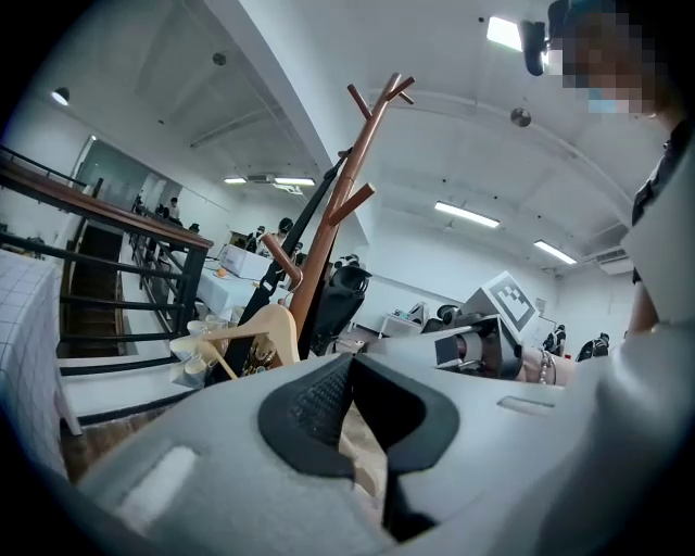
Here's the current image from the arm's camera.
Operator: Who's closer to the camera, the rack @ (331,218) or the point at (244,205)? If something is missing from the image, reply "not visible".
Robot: Should be the rack @ (331,218).
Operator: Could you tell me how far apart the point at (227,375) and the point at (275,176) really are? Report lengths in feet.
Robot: Approximately 14.4 ft.
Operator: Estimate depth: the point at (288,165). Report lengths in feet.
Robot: I'd estimate 11.8 ft.
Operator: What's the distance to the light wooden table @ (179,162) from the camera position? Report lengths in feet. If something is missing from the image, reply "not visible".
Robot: not visible
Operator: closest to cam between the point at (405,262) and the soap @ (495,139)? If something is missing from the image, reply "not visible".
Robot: not visible
